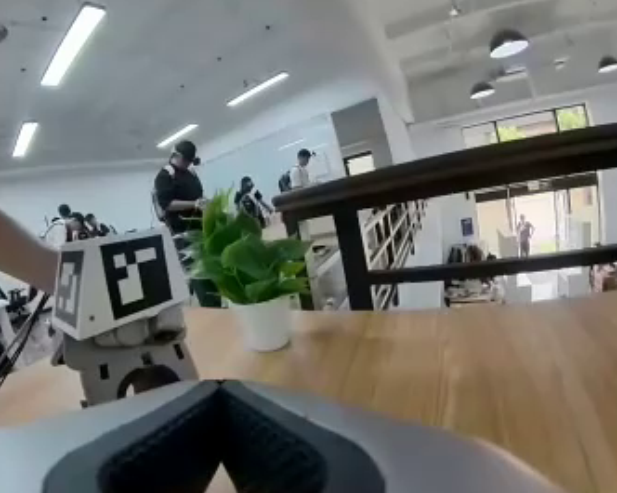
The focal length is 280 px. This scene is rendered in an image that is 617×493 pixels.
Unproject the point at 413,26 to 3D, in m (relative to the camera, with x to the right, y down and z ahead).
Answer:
(2.102, -3.811, 4.407)

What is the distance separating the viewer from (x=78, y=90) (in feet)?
10.573

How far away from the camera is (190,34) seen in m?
3.238

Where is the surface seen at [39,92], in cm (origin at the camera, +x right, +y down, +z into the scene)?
(-393.7, -249.2, 269.9)

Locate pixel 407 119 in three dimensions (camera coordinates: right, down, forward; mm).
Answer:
(2559, -3051, 6822)

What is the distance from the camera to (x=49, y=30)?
6.017ft

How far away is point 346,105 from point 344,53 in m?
1.045

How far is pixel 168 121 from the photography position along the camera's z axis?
19.154ft

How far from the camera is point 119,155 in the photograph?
5.245 meters

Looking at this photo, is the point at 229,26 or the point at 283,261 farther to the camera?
the point at 229,26

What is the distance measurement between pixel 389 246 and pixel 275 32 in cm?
407.7

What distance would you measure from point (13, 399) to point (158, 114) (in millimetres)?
6606

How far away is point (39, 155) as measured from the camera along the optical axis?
12.195 feet

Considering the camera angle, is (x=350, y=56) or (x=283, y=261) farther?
(x=350, y=56)

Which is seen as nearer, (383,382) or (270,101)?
(383,382)

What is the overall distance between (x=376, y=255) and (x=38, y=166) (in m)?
6.107

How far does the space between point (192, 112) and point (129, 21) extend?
3570 millimetres

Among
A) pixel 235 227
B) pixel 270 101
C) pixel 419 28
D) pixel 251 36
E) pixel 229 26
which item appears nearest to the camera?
pixel 235 227

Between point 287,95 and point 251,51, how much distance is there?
47.88 inches

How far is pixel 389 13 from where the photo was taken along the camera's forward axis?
13.420 ft

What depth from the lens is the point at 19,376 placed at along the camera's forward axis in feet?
1.339

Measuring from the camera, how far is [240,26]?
351.1cm

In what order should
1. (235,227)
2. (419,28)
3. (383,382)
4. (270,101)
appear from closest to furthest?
(383,382) → (235,227) → (419,28) → (270,101)
